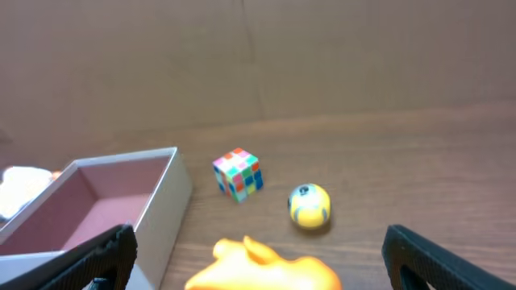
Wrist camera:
Which of the round toy located at (309, 200) and the colourful puzzle cube located at (237, 166) is the more distant one from the gripper's fingertips? colourful puzzle cube
Should the duck located at (247, 268) go down or up in the frame in order to reach the colourful puzzle cube located at (237, 166)? up
Which is true of the duck located at (247, 268) compared with the colourful puzzle cube located at (237, 166): it is farther from the camera, or it is closer to the camera? closer
